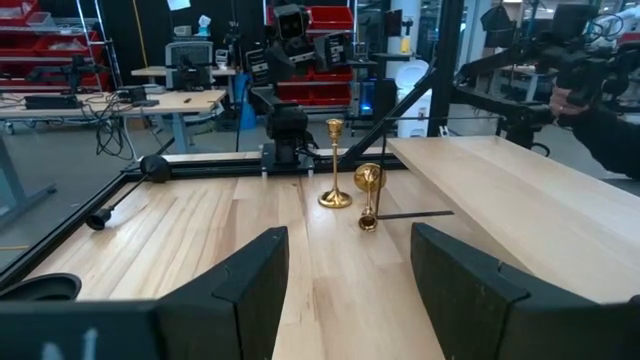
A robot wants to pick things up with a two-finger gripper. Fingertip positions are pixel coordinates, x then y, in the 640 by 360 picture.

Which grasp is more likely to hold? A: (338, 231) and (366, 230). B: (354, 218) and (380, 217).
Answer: B

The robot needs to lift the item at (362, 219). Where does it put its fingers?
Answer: [[353, 219], [380, 219]]

